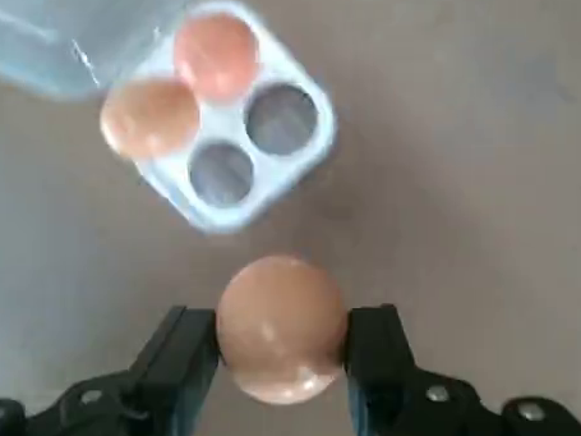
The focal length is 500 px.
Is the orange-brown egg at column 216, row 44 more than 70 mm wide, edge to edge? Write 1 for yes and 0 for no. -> 0
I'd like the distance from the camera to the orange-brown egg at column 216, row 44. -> 235 mm
